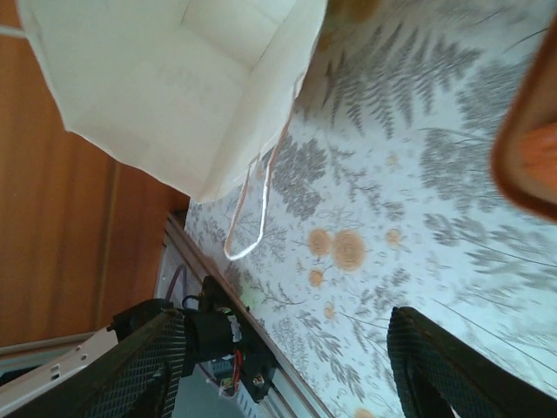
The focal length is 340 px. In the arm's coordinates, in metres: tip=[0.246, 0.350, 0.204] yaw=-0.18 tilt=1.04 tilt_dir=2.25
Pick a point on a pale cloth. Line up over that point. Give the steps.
Pale cloth: pixel (409, 192)
Going straight down, the gripper lands at: (527, 283)
Gap right in the image ≈ -0.076 m
Gap up in the image ≈ 0.070 m
Image right, in the arm's axes = (cos(yaw), sin(yaw)) = (cos(-0.18), sin(-0.18)) = (0.984, -0.179)
Image up, in the arm's axes = (-sin(yaw), cos(yaw)) = (0.179, 0.984)
Move = gap right · image right + gap up · image up = -0.076 · (0.984, -0.179) + 0.070 · (0.179, 0.984) = (-0.062, 0.082) m
New position = tip + move = (0.246, 0.350) + (-0.062, 0.082) = (0.184, 0.432) m
Distance to move = √((-0.062)² + 0.082²) = 0.103 m
Lined up before the move (within 0.02 m)? 0.103 ≥ 0.02, so no
